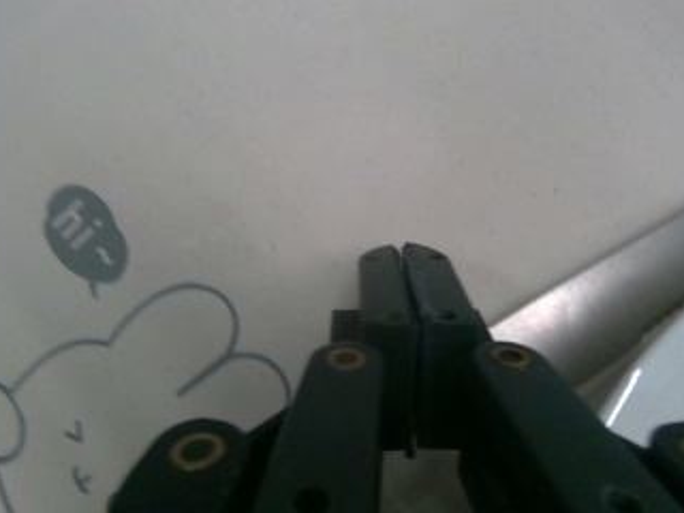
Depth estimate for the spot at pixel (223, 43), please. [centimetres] 13.6 cm
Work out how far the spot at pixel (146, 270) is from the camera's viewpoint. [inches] 4.8 in
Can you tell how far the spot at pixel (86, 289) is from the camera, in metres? 0.122 m
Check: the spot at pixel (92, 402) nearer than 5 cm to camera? no
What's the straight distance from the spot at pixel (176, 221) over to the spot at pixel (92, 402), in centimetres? 5.0 cm
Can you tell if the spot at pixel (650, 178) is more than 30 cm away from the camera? no
